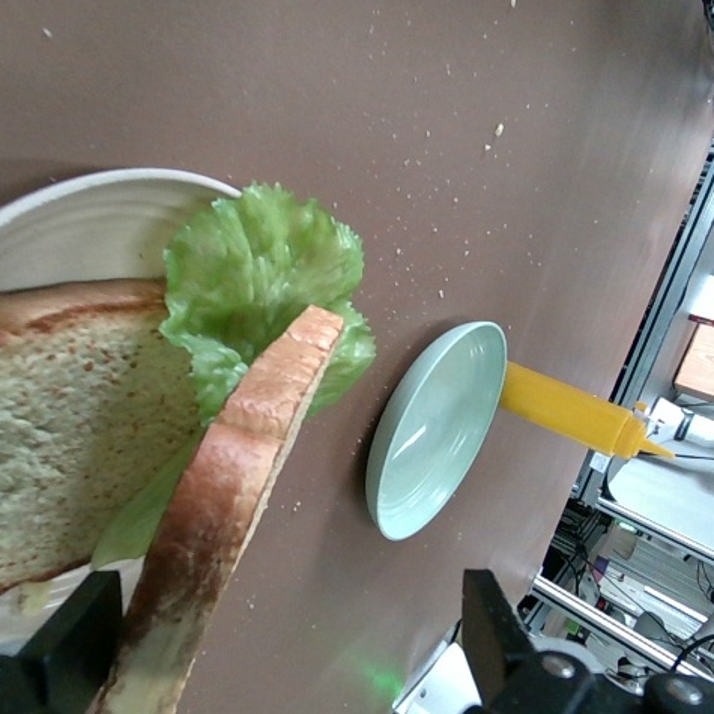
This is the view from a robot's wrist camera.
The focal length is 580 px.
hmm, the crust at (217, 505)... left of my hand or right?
Left
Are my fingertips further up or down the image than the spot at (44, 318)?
Down
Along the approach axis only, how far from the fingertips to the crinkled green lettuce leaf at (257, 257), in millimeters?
~73 millimeters
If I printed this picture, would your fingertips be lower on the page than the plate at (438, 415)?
Yes
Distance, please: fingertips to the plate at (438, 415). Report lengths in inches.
~14.8 inches
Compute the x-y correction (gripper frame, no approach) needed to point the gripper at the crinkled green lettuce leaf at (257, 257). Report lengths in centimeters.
1.9 centimeters to the left, then 9.7 centimeters up
